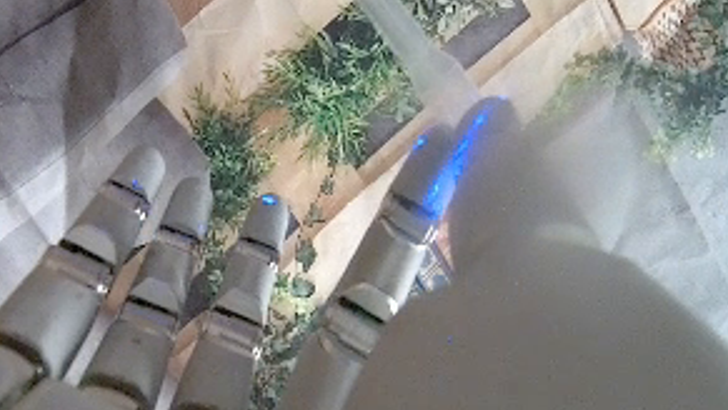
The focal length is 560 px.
The z-distance from the camera to pixel x=103, y=146 is 47.1 centimetres.
The z-distance from the camera to pixel x=136, y=93 is 46.4 centimetres.
The z-distance from the camera to pixel x=604, y=41 is 61.2 centimetres.
